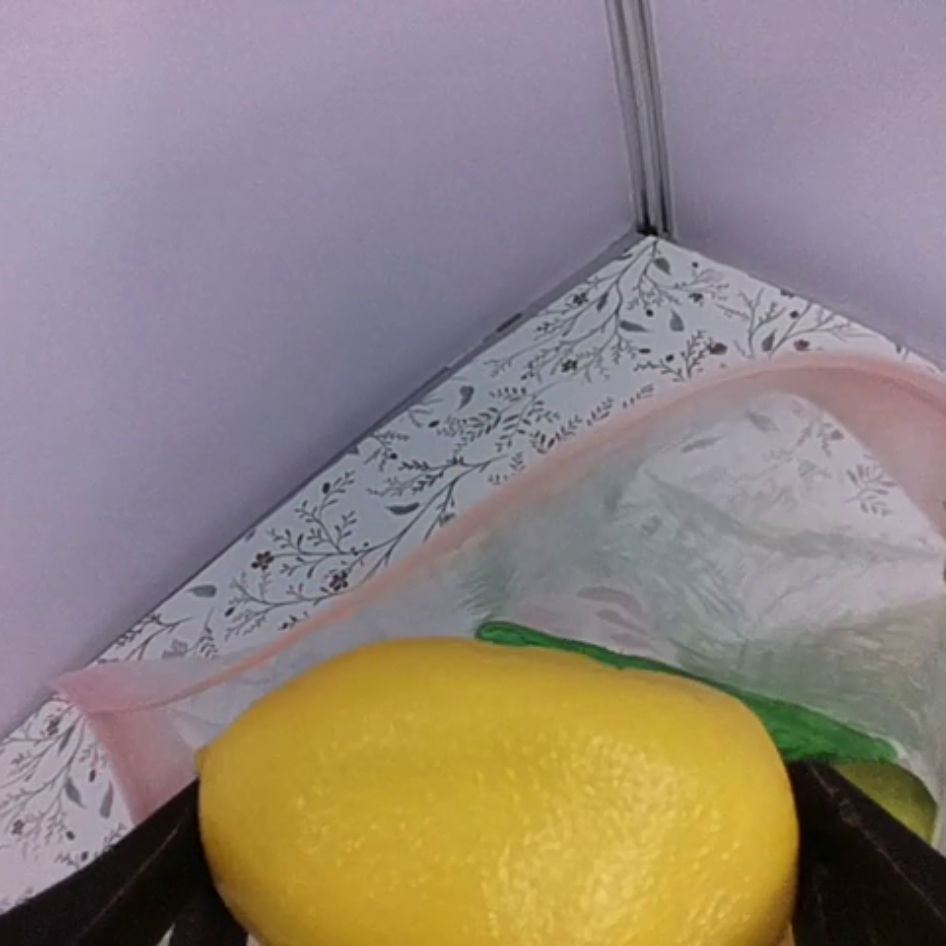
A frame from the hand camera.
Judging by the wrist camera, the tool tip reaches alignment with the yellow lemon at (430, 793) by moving up.
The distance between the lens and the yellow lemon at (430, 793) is 2.5 inches.
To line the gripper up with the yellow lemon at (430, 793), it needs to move 0.4 inches left.
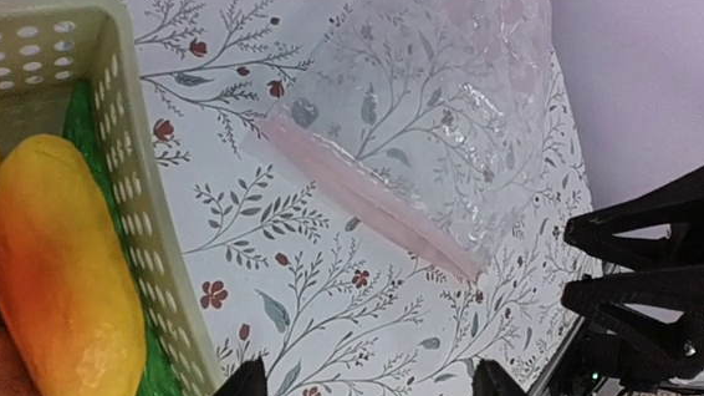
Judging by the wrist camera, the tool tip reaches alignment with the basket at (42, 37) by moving up.
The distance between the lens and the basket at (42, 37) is 4.8 inches.
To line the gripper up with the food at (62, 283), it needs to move 4.1 inches left.
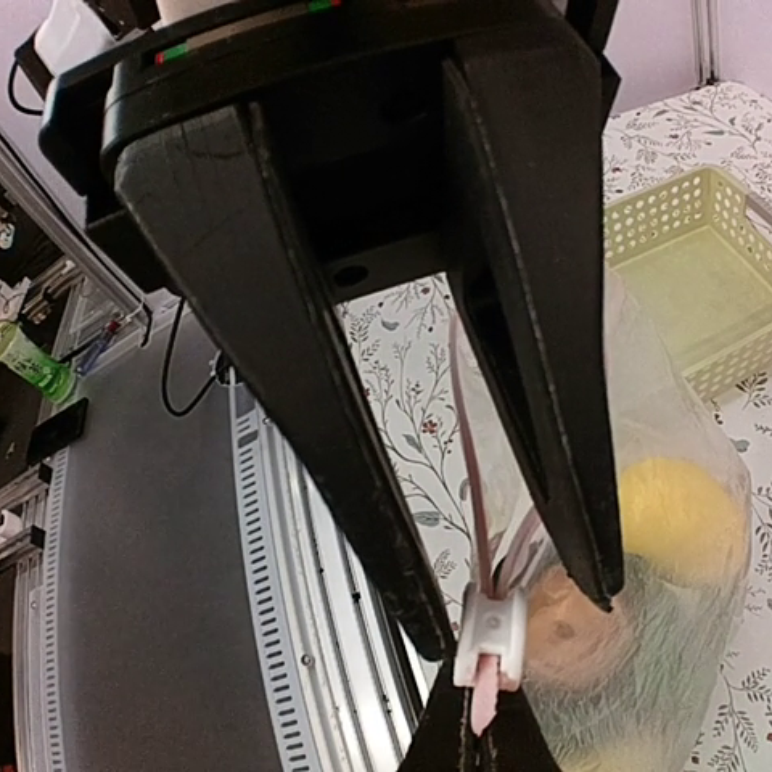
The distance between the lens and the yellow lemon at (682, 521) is 9.1 inches.
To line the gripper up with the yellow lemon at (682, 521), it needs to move 3.8 inches right.
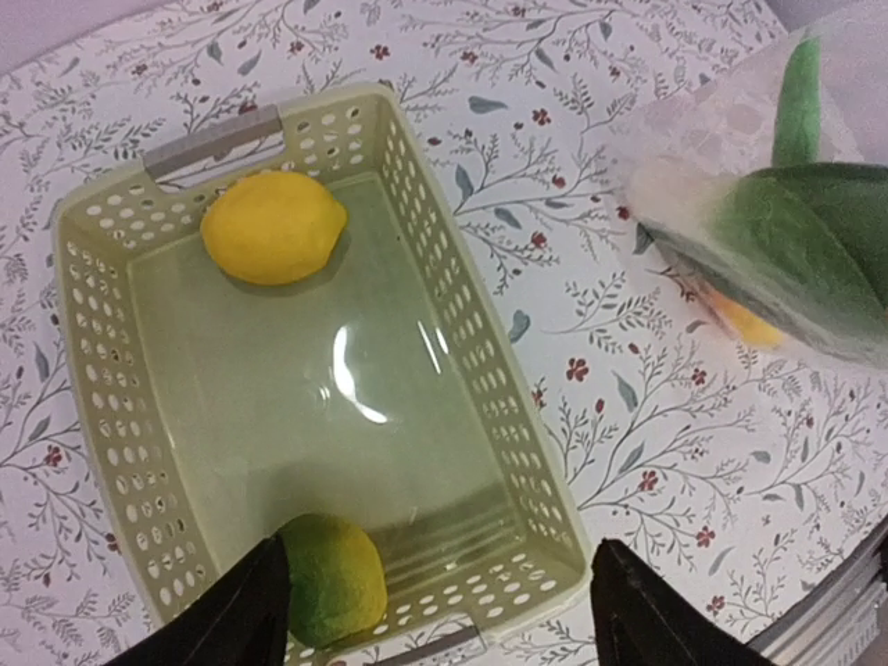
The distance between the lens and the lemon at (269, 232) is 9.5 inches.
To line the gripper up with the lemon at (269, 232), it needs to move 3.6 inches left.
